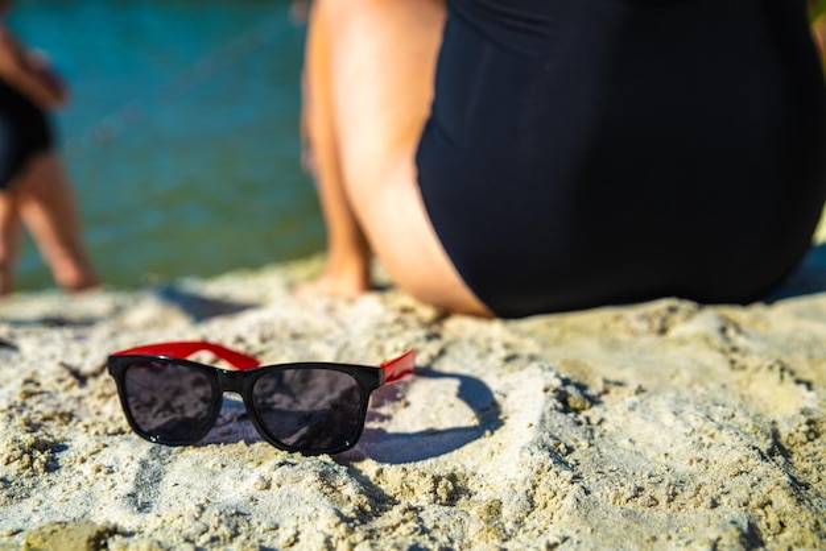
Is the black sunglass lens near [310, 407] small enough across to fit a 33 mm opening? True or false?
False
How long is the sunglasses near [263, 390] in reality?
close to 150 mm
Any idea how far the black sunglass lens near [310, 407] is from the red sunglasses arm near [191, 349]?
Around 77 mm.
Measure the sunglasses frame near [247, 384] for me, longest side.
Roughly 156 mm.
Please report the distance between the lens and the sunglasses near [263, 390].
705 mm.
